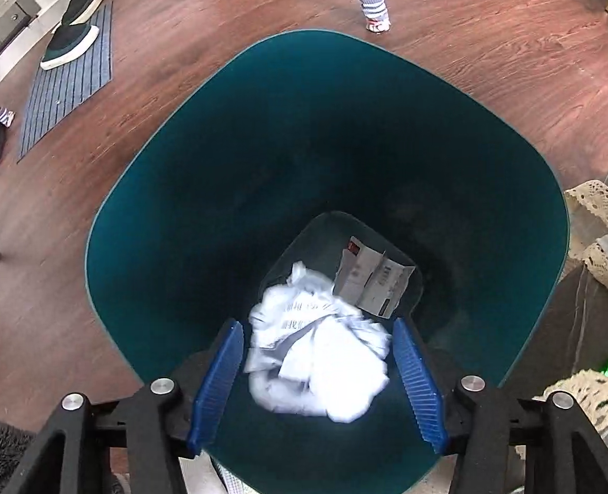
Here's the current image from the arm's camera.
The distance from the camera to the floor at pixel column 476, row 13 is fifty centimetres.
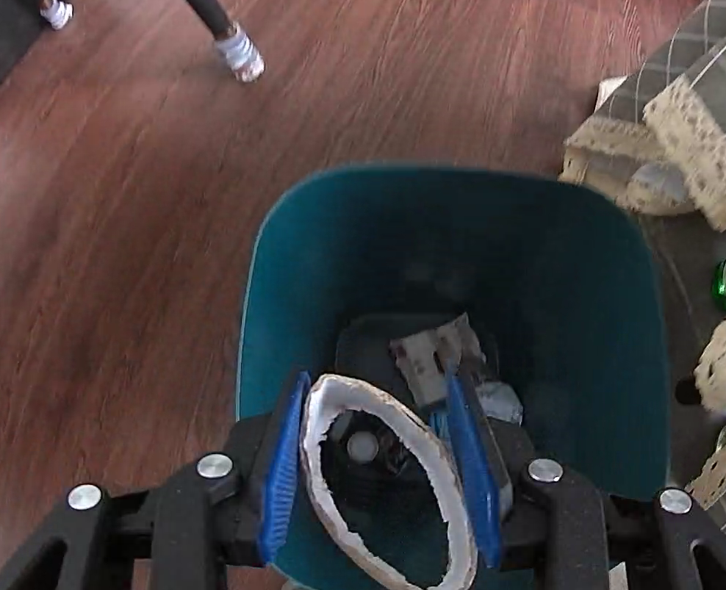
The distance from the camera to the bin at pixel column 308, row 251 is twenty-nine centimetres.
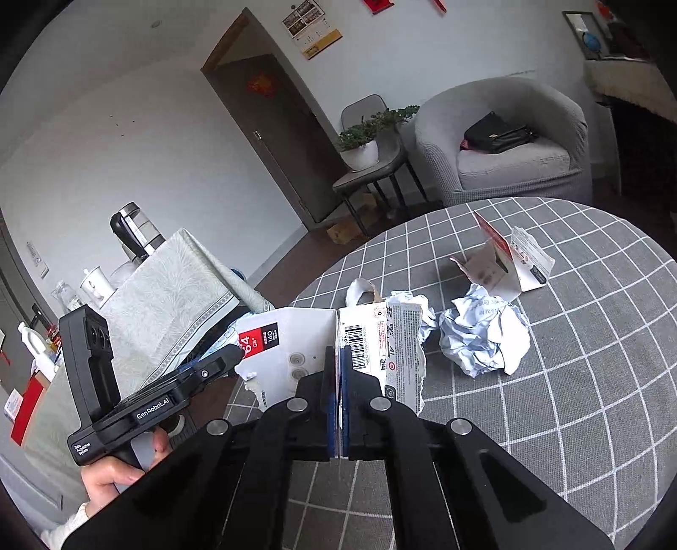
The distance from the camera to the surface at column 545, row 337 is fourteen centimetres.
